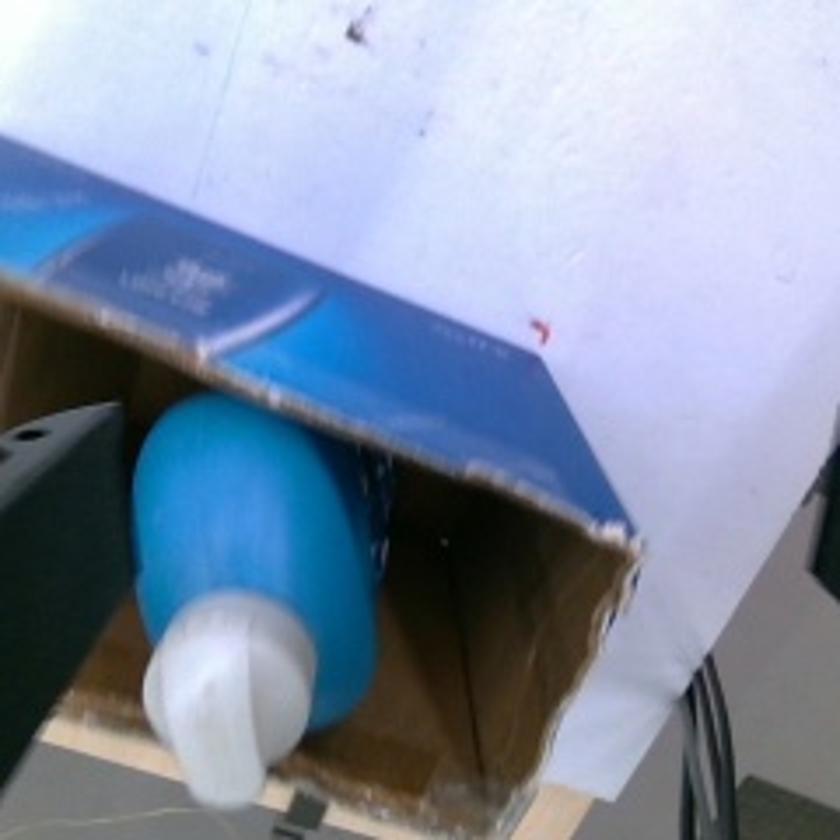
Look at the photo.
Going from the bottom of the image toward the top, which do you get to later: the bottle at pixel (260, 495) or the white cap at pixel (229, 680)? The bottle
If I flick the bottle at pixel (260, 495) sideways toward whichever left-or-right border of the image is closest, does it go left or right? Left
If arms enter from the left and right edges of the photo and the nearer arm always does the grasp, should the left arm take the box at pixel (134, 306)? Yes
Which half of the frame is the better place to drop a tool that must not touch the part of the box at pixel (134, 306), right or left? Right
